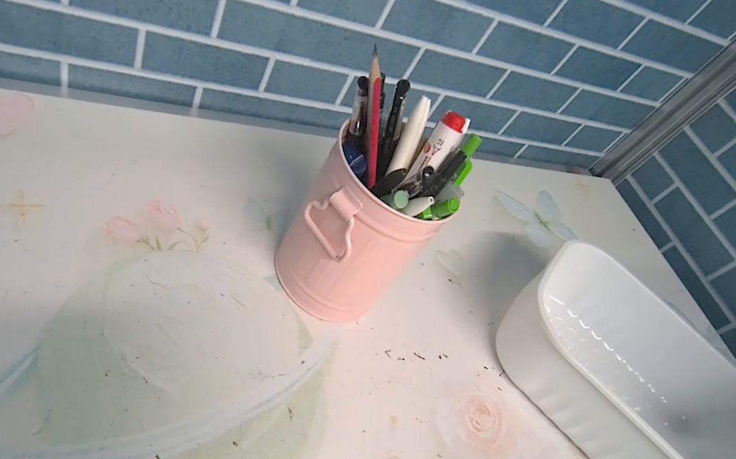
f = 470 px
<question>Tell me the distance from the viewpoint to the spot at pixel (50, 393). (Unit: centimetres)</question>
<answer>23.2 cm</answer>
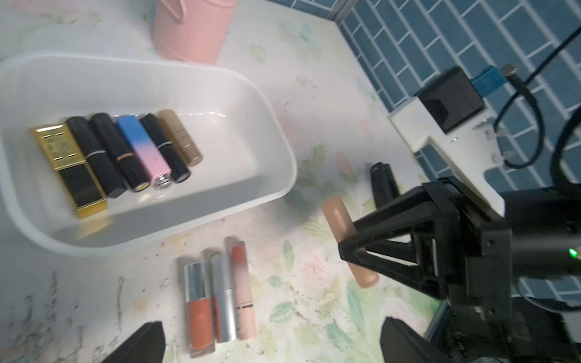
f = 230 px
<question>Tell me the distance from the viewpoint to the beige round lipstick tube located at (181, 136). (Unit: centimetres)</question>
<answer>26.6 cm</answer>
